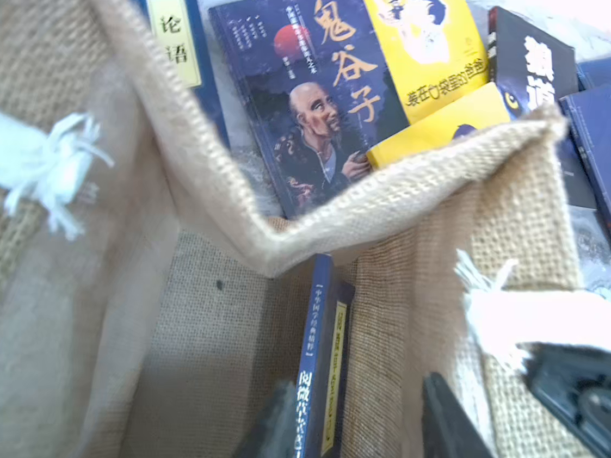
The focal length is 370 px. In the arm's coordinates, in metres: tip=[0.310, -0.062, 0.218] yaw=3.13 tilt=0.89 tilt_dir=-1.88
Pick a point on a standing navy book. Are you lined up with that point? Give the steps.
Standing navy book: pixel (319, 358)
Spot straight below the gripper: (270, 356)
Gap right in the image ≈ 0.007 m
Gap up in the image ≈ 0.004 m
Image right, in the arm's axes = (cos(yaw), sin(yaw)) = (cos(3.13), sin(3.13)) = (-1.000, 0.012)
Image up, in the arm's axes = (-sin(yaw), cos(yaw)) = (-0.012, -1.000)
Move = gap right * image right + gap up * image up = 0.007 * (-1.000, 0.012) + 0.004 * (-0.012, -1.000) = (-0.007, -0.004) m
Target = tip + move = (0.310, -0.062) + (-0.007, -0.004) = (0.303, -0.066) m
Distance to move = sqrt((-0.007)^2 + (-0.004)^2) = 0.008 m
Lined up (within 0.02 m)? 0.008 < 0.02, so yes
